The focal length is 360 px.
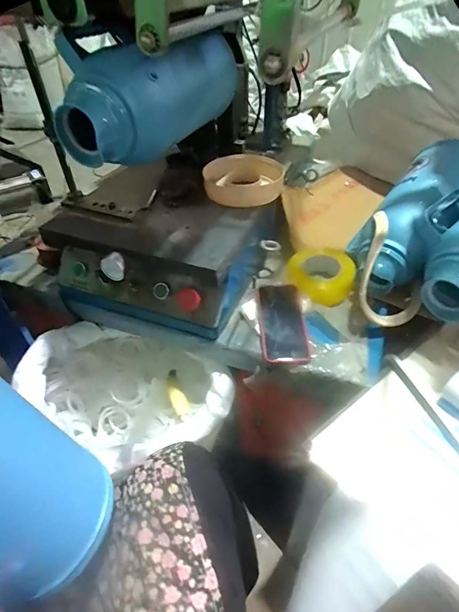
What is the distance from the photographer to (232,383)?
2.223 feet

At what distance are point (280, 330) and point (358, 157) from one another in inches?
28.65

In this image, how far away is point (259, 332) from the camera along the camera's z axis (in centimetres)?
65.9

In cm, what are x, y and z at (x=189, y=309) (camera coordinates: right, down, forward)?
(-7.0, 0.6, 64.6)

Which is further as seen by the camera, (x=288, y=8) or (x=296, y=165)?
(x=296, y=165)

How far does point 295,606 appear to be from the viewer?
1.490ft

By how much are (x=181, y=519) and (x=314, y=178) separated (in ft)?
2.977

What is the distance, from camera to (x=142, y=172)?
717 mm

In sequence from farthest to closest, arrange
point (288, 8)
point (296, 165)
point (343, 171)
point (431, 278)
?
1. point (343, 171)
2. point (296, 165)
3. point (431, 278)
4. point (288, 8)

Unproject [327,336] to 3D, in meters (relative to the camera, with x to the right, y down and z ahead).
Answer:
(0.175, 0.054, 0.650)

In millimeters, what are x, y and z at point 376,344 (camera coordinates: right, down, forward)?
(254, 66, 632)

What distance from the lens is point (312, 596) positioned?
441 mm

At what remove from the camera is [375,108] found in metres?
0.976

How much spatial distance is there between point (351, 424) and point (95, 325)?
21.18 inches

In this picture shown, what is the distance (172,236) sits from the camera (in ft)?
2.041

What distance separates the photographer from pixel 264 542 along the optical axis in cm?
80.5

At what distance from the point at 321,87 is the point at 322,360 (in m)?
2.288

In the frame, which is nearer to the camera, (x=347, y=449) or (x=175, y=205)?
(x=347, y=449)

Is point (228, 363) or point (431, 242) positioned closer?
point (431, 242)

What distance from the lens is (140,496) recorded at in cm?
42.3

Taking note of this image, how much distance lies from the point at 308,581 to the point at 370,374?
11.64 inches

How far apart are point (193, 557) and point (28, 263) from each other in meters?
0.720

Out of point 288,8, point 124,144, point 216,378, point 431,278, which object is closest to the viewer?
point 288,8
